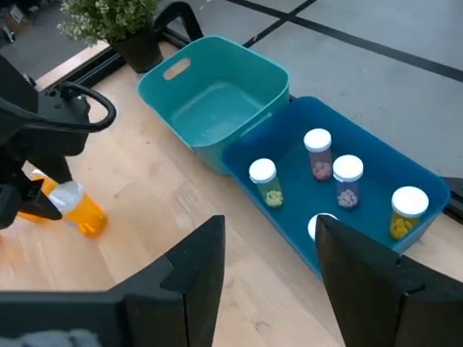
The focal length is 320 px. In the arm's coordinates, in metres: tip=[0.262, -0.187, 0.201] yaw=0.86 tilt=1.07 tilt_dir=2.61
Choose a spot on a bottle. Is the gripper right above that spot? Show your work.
Bottle: at (262, 170)
Where the gripper would land: (325, 345)
Gap right in the picture ≈ -0.031 m
Gap up in the picture ≈ 0.143 m
Picture right, in the arm's axes = (cos(yaw), sin(yaw)) = (cos(0.86), sin(0.86)) = (0.652, 0.758)
Picture up, in the arm's axes = (-sin(yaw), cos(yaw)) = (-0.758, 0.652)
Move = gap right · picture right + gap up · picture up = -0.031 · (0.652, 0.758) + 0.143 · (-0.758, 0.652) = (-0.129, 0.070) m
New position = tip + move = (0.262, -0.187) + (-0.129, 0.070) = (0.133, -0.117) m
Length of the move = √((-0.129)² + 0.070²) = 0.147 m
Lined up (within 0.02 m)? 0.147 ≥ 0.02, so no
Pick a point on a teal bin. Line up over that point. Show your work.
Teal bin: at (214, 89)
Where the gripper would land: (325, 345)
Gap right in the picture ≈ -0.113 m
Gap up in the picture ≈ 0.372 m
Picture right, in the arm's axes = (cos(yaw), sin(yaw)) = (cos(0.86), sin(0.86)) = (0.652, 0.758)
Picture up, in the arm's axes = (-sin(yaw), cos(yaw)) = (-0.758, 0.652)
Move = gap right · picture right + gap up · picture up = -0.113 · (0.652, 0.758) + 0.372 · (-0.758, 0.652) = (-0.356, 0.157) m
New position = tip + move = (0.262, -0.187) + (-0.356, 0.157) = (-0.094, -0.030) m
Length of the move = √((-0.356)² + 0.157²) = 0.389 m
Lined up before moving (within 0.02 m)? 0.389 ≥ 0.02, so no
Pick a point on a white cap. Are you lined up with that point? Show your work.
White cap: at (347, 164)
Where the gripper would land: (325, 345)
Gap right in the picture ≈ 0.047 m
Gap up in the picture ≈ 0.132 m
Picture right, in the arm's axes = (cos(yaw), sin(yaw)) = (cos(0.86), sin(0.86)) = (0.652, 0.758)
Picture up, in the arm's axes = (-sin(yaw), cos(yaw)) = (-0.758, 0.652)
Move = gap right · picture right + gap up · picture up = 0.047 · (0.652, 0.758) + 0.132 · (-0.758, 0.652) = (-0.069, 0.122) m
New position = tip + move = (0.262, -0.187) + (-0.069, 0.122) = (0.193, -0.065) m
Length of the move = √((-0.069)² + 0.122²) = 0.140 m
Lined up (within 0.02 m)? 0.140 ≥ 0.02, so no
